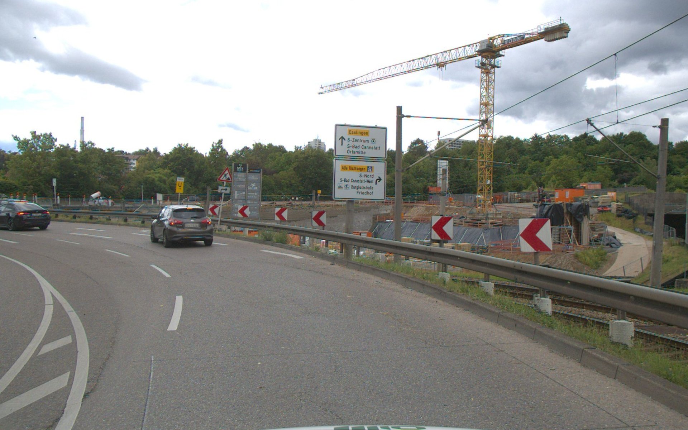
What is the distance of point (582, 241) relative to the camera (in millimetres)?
67935

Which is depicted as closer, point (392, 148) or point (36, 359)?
point (36, 359)

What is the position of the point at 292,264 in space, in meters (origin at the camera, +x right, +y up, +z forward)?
(-1.57, -1.41, 16.03)

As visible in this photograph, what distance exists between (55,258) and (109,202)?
66.0m

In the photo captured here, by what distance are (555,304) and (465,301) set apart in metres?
10.7

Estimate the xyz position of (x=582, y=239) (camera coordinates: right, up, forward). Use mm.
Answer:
(27331, -3155, 67940)

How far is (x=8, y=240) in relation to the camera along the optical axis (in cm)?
2562

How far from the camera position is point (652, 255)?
60994 millimetres

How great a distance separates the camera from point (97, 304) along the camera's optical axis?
375 inches

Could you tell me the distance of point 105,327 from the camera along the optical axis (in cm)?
765

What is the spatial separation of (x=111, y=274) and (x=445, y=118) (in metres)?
11.4

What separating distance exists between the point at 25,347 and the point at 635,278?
719 cm

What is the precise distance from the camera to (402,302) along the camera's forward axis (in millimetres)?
9569

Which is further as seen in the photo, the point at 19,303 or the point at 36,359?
the point at 19,303

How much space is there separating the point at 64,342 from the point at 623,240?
265ft

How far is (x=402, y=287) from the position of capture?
1154 cm

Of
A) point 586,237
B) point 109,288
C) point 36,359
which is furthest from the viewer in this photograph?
point 586,237

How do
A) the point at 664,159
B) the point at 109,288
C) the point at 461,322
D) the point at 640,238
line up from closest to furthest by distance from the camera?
the point at 461,322 < the point at 109,288 < the point at 664,159 < the point at 640,238

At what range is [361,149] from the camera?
18602 mm

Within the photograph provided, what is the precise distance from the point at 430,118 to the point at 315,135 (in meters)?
3.93

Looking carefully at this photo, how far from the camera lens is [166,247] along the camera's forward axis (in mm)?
22162

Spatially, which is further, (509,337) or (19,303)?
(19,303)

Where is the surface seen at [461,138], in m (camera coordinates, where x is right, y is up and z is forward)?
(3.76, 2.35, 19.48)
